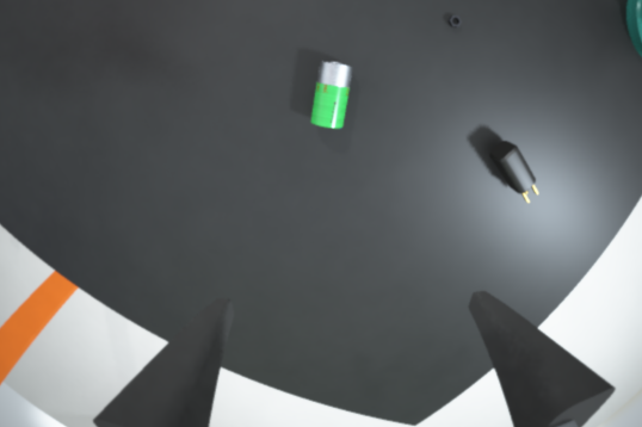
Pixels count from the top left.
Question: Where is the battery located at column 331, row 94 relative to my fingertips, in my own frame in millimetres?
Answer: 6 millimetres to the left, 68 millimetres up, 150 millimetres forward.

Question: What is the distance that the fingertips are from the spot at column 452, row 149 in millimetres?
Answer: 205 millimetres.

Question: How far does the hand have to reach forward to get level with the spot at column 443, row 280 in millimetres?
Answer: 171 millimetres.

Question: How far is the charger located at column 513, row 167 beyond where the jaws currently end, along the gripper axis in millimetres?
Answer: 144 millimetres.

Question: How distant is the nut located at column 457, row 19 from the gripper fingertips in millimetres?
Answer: 244 millimetres.

